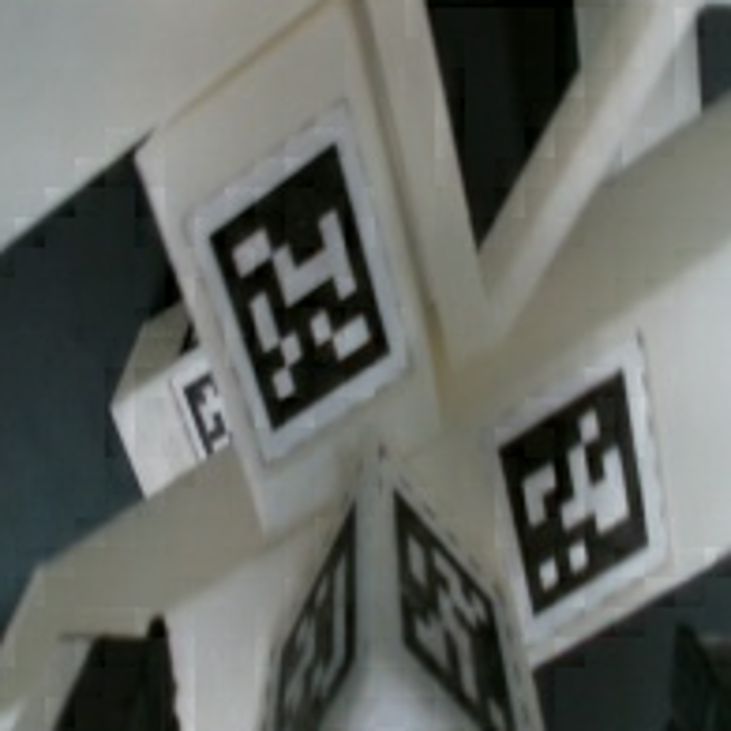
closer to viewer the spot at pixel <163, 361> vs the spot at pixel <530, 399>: The spot at pixel <530, 399>
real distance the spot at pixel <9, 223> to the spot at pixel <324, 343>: 4.4 cm
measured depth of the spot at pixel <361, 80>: 7.8 cm
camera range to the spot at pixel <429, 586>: 7.9 cm
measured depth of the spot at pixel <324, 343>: 8.6 cm
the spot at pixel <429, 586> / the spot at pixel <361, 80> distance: 3.9 cm
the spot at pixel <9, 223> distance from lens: 8.2 cm
